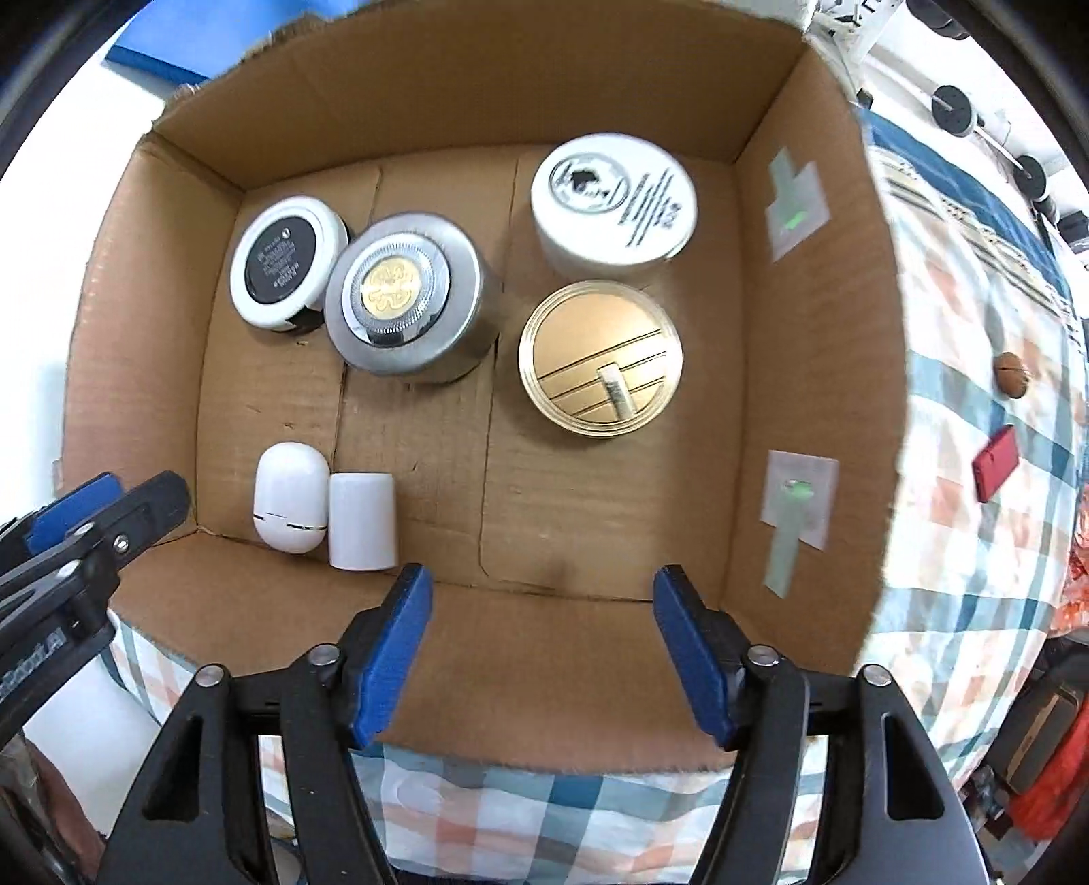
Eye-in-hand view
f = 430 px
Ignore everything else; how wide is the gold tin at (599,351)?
64 millimeters
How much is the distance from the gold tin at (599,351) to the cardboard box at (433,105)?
157 millimeters
